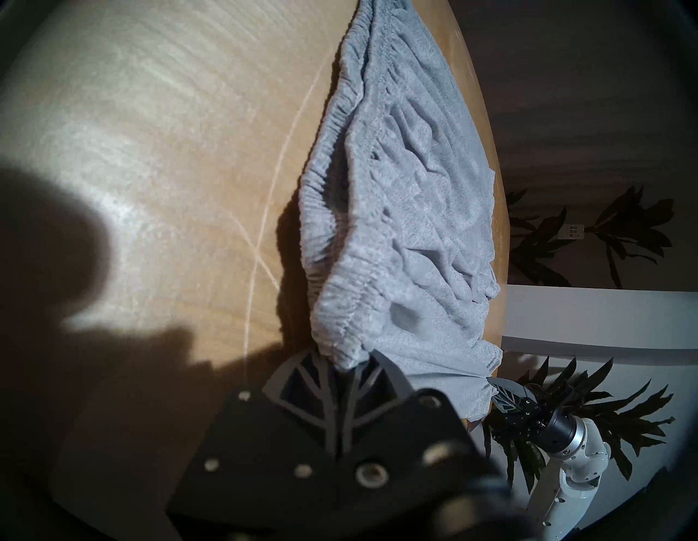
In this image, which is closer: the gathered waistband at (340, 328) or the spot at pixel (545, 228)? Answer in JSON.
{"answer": "gathered waistband at (340, 328)"}
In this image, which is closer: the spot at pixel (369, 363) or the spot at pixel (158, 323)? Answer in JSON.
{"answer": "spot at pixel (158, 323)"}
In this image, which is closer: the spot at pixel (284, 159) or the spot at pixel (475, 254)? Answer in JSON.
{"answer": "spot at pixel (284, 159)"}
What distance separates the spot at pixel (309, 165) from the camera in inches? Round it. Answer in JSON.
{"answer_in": 4}
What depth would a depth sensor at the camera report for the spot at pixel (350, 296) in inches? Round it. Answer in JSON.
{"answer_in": 4}
